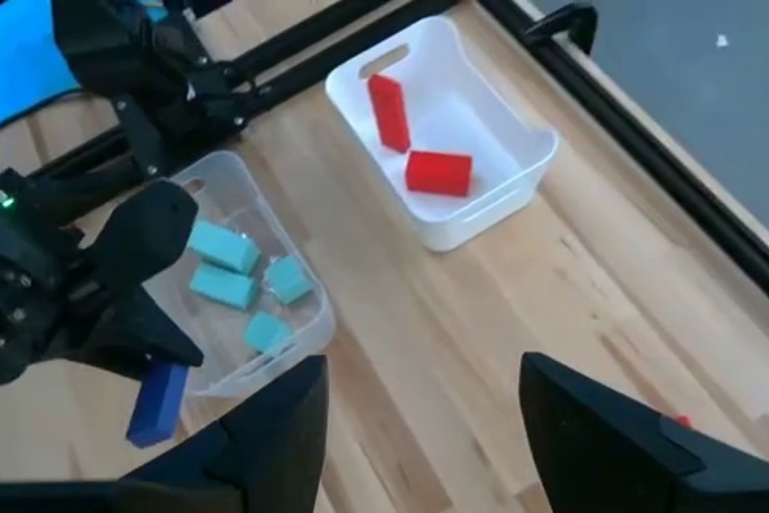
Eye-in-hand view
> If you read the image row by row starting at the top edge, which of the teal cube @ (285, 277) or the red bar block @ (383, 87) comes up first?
The red bar block.
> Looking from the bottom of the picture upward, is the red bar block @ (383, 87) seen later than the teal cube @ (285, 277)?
Yes.
